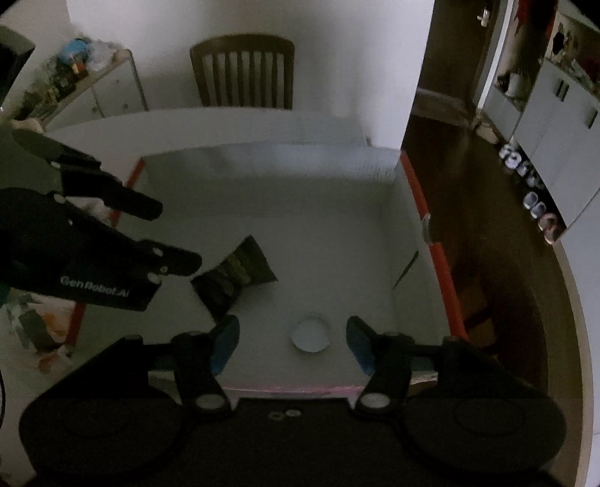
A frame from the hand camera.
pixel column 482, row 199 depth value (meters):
1.421
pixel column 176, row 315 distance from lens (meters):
0.270
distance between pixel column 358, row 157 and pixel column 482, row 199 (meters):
1.610
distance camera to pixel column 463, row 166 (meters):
1.583
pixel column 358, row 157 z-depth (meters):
0.260
